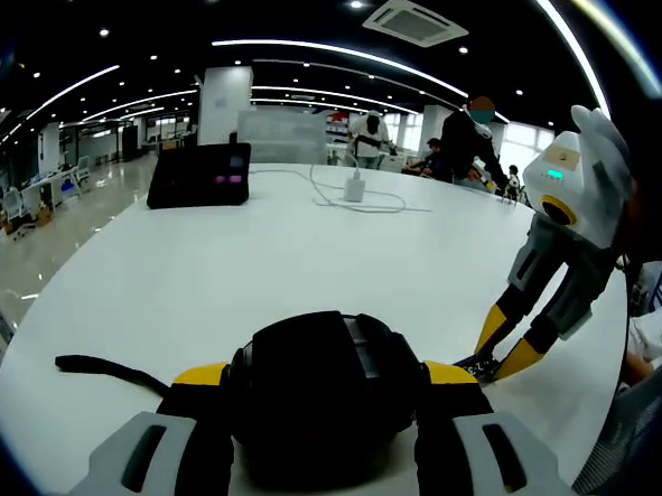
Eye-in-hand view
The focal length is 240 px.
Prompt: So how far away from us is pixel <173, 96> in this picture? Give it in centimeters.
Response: Roughly 396.2 centimeters.

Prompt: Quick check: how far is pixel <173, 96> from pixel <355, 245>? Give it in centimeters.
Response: The distance is about 652.4 centimeters.

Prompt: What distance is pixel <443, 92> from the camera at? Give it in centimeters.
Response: It's about 440.8 centimeters away.

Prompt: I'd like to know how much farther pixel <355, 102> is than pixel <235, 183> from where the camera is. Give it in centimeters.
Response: Pixel <355, 102> sits 485.6 centimeters further back.

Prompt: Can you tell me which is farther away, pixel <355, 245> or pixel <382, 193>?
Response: Pixel <382, 193> is further away.

